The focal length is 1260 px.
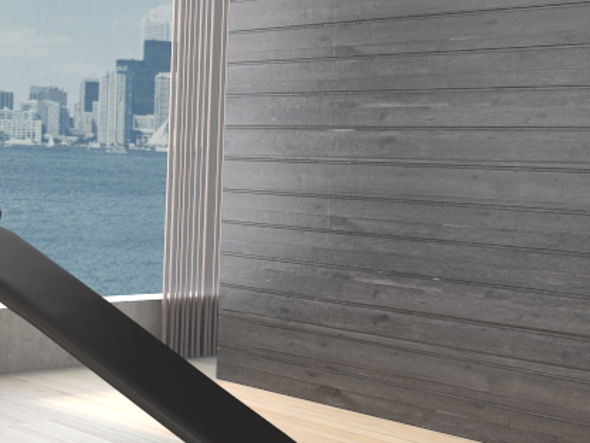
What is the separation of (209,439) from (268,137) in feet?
6.91

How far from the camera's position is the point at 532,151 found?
12.7ft

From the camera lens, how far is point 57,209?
111 ft

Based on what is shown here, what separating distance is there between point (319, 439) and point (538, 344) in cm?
76

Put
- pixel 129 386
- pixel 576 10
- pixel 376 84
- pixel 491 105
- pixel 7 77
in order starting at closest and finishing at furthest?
pixel 129 386 < pixel 576 10 < pixel 491 105 < pixel 376 84 < pixel 7 77

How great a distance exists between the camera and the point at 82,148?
33.8 metres

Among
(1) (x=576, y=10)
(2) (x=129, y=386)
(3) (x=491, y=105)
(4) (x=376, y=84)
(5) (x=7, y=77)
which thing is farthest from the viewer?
(5) (x=7, y=77)

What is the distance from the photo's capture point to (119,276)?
34.1 metres

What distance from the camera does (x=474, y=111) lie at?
4060 millimetres

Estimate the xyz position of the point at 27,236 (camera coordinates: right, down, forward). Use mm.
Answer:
(-6939, 366, 33634)

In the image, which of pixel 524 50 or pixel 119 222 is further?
pixel 119 222

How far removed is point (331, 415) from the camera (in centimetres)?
444

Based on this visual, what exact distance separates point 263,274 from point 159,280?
97.3 feet

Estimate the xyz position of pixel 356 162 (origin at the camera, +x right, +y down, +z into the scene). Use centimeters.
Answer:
(22, -21, 450)

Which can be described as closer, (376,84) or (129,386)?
(129,386)

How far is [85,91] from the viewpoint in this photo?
3369cm

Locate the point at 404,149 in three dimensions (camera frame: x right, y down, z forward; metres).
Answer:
(0.38, -0.25, 4.30)

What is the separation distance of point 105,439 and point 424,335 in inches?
42.7

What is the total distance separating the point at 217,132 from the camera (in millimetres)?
5632

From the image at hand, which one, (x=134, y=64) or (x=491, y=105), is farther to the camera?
(x=134, y=64)

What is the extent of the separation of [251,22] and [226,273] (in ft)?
3.29

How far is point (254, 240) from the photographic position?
4.94 metres

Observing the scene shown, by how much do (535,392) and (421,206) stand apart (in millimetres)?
755
